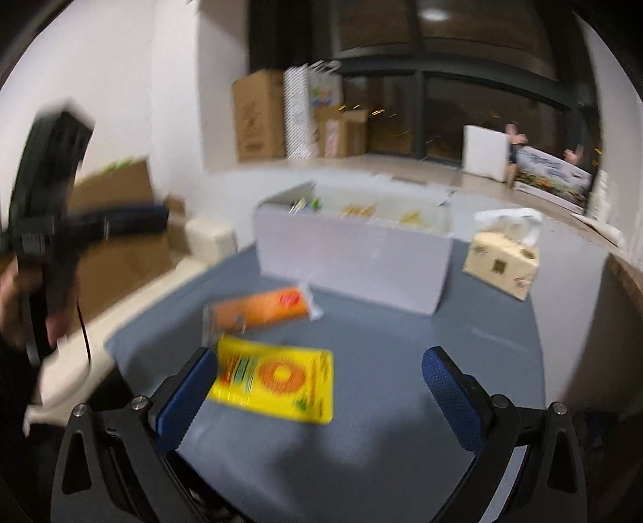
How far away does the spot at [393, 402] sit from the point where this was shot? Use cm. Answer in JSON.
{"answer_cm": 21.1}
Which one is more in the foreground, the spot at [179, 296] or the spot at [260, 192]? Answer in JSON.
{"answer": "spot at [179, 296]"}
What's the depth of the spot at [525, 285] in this frame? Use cm. Answer in JSON.
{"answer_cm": 30.1}
Determine whether the spot at [307, 149] is positioned farther from the camera than the spot at [434, 376]. Answer in JSON.
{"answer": true}
i need the depth for the spot at [294, 219]
Use cm. Answer in JSON.
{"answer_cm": 32.9}
For the log: distance between the spot at [294, 219] and the spot at [393, 402]? Use cm. Answer in JSON.
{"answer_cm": 25.5}
